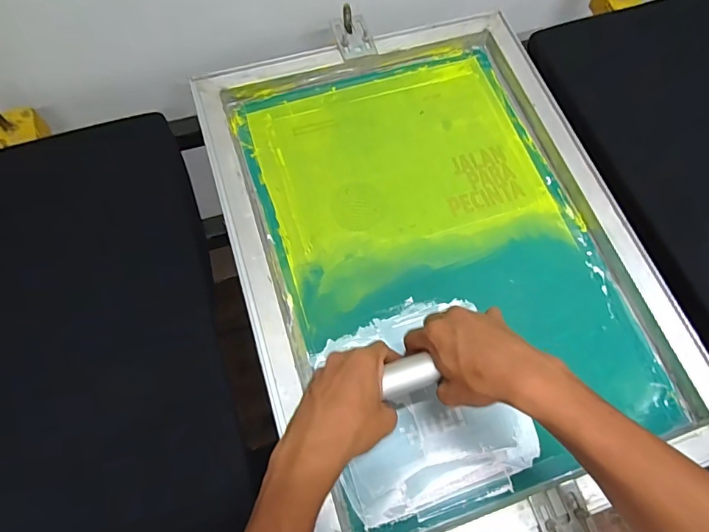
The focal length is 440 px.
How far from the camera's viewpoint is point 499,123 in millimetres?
629

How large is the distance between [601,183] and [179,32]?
0.844m

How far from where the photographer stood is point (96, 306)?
0.545m

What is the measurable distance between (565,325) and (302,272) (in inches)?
12.62

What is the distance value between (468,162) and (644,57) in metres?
0.337

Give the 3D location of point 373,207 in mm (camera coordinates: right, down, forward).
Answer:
(27, -73, 577)

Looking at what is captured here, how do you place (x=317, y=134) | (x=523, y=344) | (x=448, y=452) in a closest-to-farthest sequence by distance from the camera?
(x=523, y=344), (x=448, y=452), (x=317, y=134)

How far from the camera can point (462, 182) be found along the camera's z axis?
59.0 centimetres

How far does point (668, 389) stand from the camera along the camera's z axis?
45.9 cm

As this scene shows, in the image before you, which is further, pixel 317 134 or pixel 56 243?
pixel 317 134

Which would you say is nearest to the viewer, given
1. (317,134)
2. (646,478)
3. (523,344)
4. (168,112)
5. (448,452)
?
(646,478)

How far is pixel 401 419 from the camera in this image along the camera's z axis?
46.3 centimetres

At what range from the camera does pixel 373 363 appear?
35.6cm

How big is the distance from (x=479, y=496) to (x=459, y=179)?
15.25 inches

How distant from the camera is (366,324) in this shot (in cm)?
51.2

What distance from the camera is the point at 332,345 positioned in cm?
50.3

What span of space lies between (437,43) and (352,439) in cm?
60.5

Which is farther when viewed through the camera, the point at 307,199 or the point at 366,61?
the point at 366,61

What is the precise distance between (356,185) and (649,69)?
0.453m

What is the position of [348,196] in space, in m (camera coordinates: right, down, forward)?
(-0.006, -0.088, 0.587)

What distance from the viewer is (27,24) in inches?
33.47

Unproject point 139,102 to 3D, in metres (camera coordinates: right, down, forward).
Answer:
(-0.424, -0.322, 0.957)

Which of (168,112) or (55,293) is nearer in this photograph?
(55,293)
